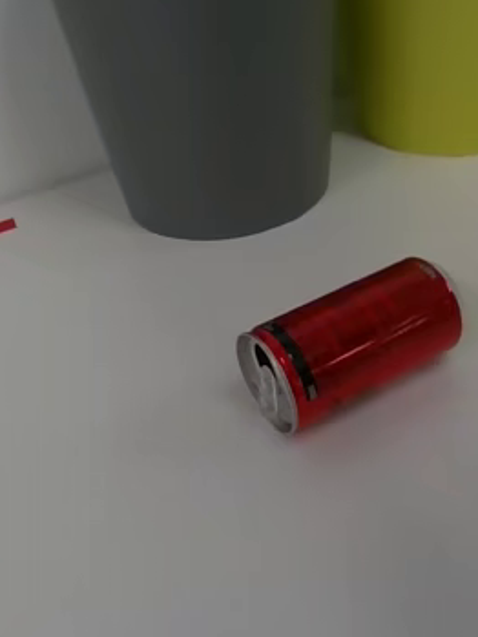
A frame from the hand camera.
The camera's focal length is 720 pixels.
deeper of the can at pixel (354, 338) and the surface at (334, 595) ... can at pixel (354, 338)
the surface at (35, 309) depth (cm) ... 45.9
depth gap the surface at (42, 79) vs the surface at (188, 0) (cm) ... 16.6
the surface at (84, 513) depth estimate (cm) ... 32.0
